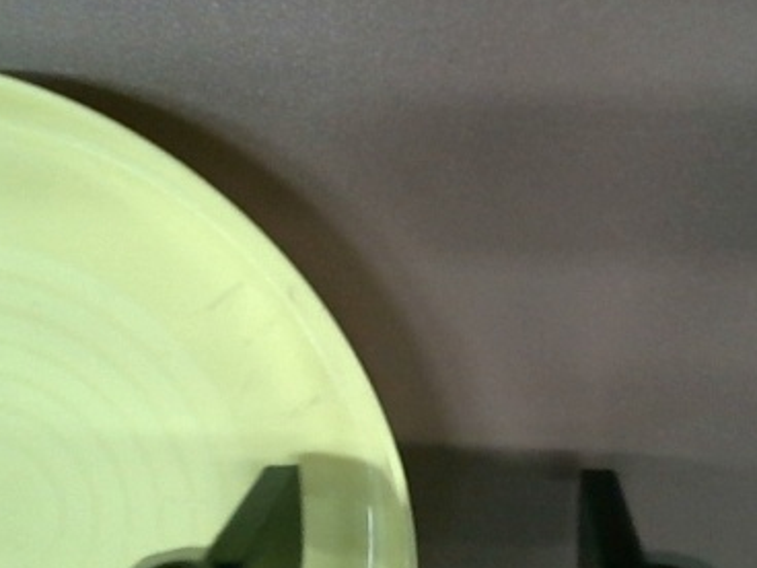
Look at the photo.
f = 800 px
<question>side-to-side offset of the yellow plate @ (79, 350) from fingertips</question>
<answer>left 0.072 meters</answer>
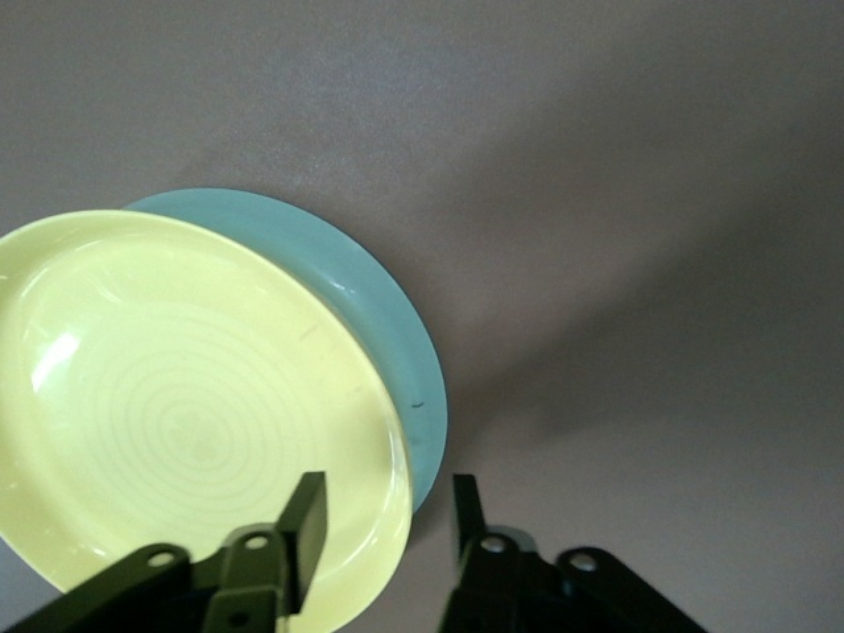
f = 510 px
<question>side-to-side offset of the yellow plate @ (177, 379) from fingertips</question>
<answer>left 0.089 meters</answer>
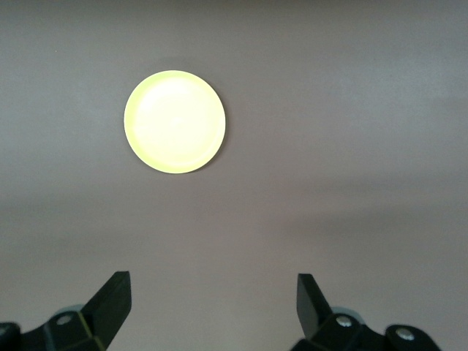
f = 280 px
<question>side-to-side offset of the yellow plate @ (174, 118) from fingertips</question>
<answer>left 0.101 meters</answer>
